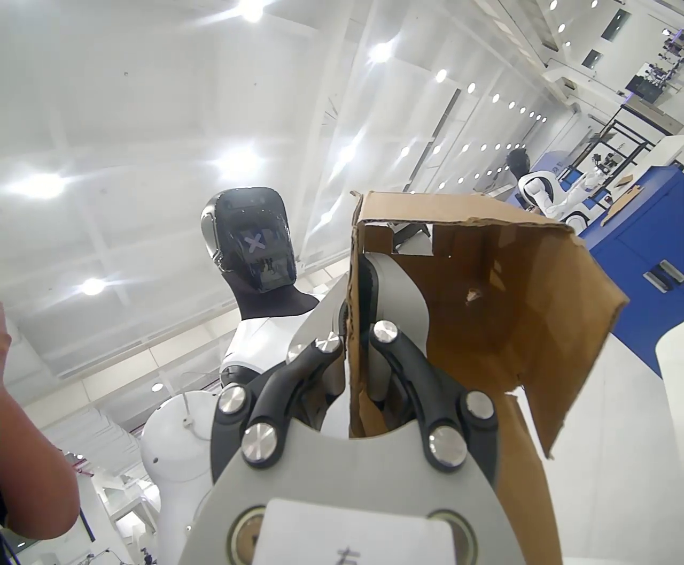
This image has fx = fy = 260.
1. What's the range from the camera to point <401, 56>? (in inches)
Approximately 155.0 in.
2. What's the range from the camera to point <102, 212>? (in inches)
Approximately 111.9 in.
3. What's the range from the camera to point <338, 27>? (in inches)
Approximately 125.2 in.
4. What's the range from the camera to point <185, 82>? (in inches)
Approximately 102.9 in.
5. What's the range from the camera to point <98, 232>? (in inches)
Approximately 115.2 in.
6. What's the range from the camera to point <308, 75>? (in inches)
Approximately 131.2 in.
